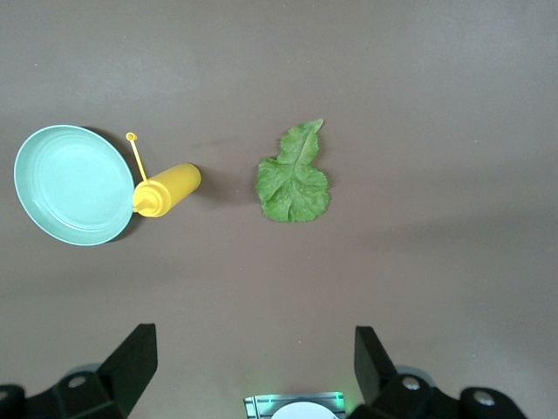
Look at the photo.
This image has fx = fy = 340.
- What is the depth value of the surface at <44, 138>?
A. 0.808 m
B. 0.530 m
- B.
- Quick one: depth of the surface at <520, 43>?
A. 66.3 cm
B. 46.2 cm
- B.
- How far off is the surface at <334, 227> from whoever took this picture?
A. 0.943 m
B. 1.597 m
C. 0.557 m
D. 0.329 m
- C.
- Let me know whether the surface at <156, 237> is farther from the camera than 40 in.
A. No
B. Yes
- A.
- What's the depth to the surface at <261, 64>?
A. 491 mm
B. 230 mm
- A.
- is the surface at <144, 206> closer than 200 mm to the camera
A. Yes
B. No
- B.
